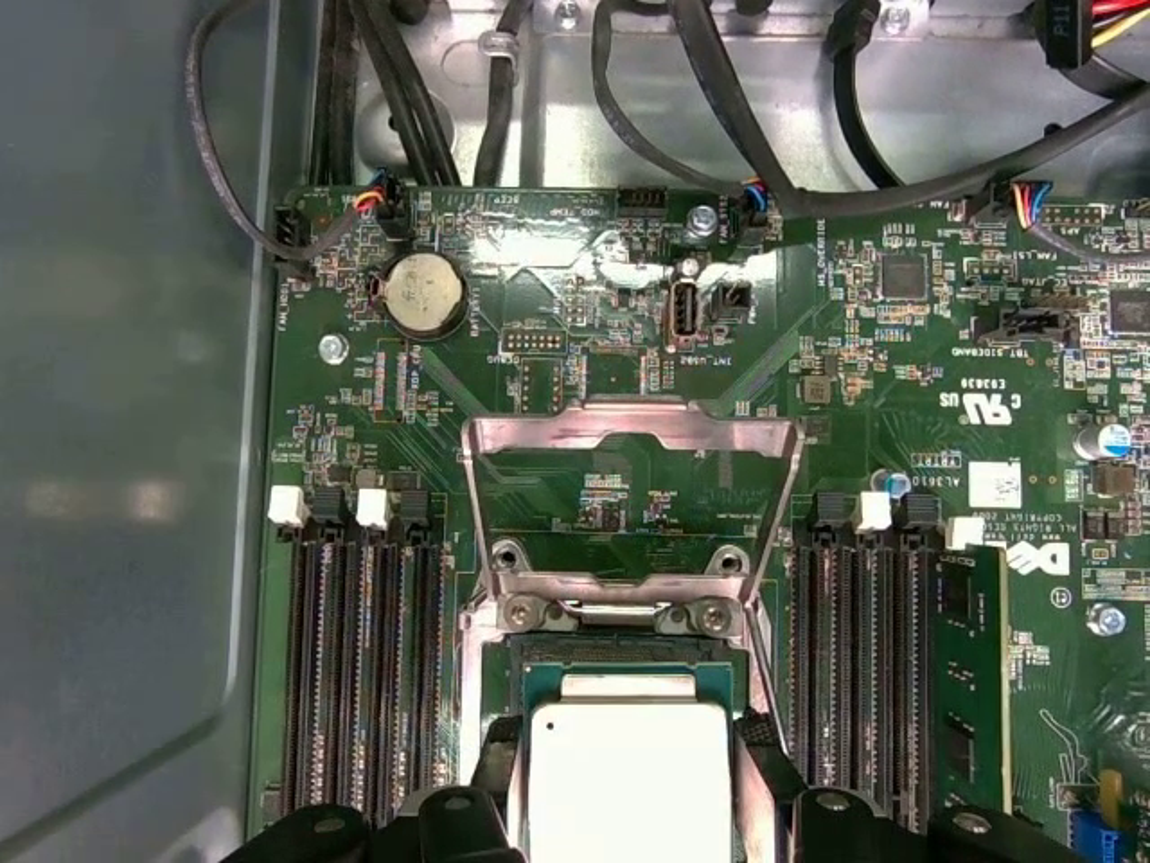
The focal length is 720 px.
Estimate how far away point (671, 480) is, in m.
0.18
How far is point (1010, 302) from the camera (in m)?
0.18
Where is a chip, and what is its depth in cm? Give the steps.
Pixel: (904, 270)
Opposite edges: (881, 277), (926, 277)
Span in pixels = 926 - 881 = 45 px
True span ≈ 1.1 cm
Depth = focal length × true span / span in pixels = 720 × 1.1 / 45 = 17.6 cm
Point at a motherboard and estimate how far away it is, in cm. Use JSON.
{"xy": [872, 427], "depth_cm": 17.9}
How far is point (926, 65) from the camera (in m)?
0.20
